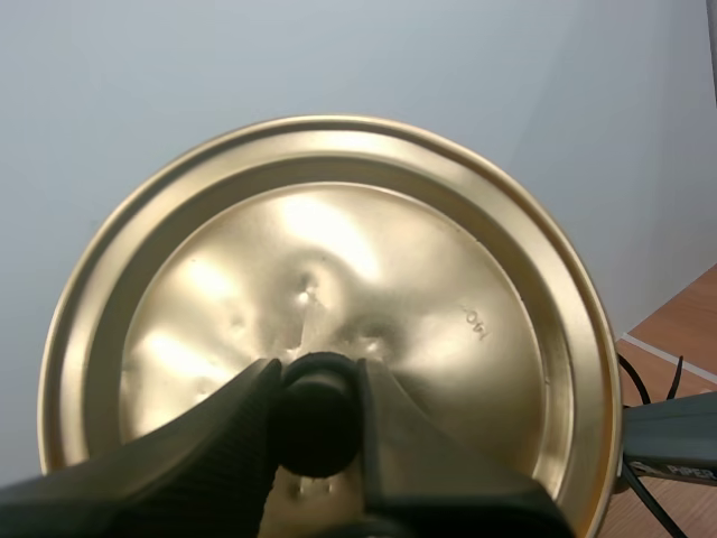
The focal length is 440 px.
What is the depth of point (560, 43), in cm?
50.1
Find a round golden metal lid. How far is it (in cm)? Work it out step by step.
Position in the image: (356, 238)
Edges: (72, 277), (611, 343)
Size in pixels = sqrt((611 - 72)^2 + (343 - 277)^2) = 543 px
Real size ≈ 16.9 cm
Distance = focal length * real size / size in pixels = 440 * 16.9 / 543 = 13.7 cm
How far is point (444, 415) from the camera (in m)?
0.137
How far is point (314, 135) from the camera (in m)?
0.139
